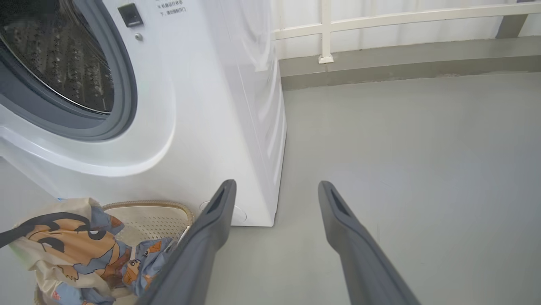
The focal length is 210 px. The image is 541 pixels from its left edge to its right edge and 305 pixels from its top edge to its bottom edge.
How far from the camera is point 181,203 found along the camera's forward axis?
45.3 cm

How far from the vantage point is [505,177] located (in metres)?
0.474

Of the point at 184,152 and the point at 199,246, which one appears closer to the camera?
the point at 199,246

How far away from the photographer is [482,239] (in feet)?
1.283

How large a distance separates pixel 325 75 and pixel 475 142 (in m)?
0.591

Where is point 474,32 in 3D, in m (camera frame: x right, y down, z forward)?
(0.944, -0.544, 0.917)

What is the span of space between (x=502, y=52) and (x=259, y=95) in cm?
110.2

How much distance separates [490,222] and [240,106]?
0.548 m

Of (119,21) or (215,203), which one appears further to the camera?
(119,21)

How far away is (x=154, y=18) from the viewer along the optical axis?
0.688 feet

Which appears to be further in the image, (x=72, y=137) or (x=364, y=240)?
(x=72, y=137)

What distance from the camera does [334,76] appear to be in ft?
3.108

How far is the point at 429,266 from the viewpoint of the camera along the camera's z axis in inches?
14.87

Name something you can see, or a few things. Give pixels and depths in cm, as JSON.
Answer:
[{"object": "white railing", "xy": [325, 29], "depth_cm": 90.0}, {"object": "perforated steel drum", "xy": [54, 54], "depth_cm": 39.9}]

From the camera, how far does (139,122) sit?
334mm

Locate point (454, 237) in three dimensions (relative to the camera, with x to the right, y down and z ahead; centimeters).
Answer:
(37.1, 17.1, 40.6)

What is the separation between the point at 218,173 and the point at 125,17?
0.789 ft

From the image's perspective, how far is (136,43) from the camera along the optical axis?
244mm
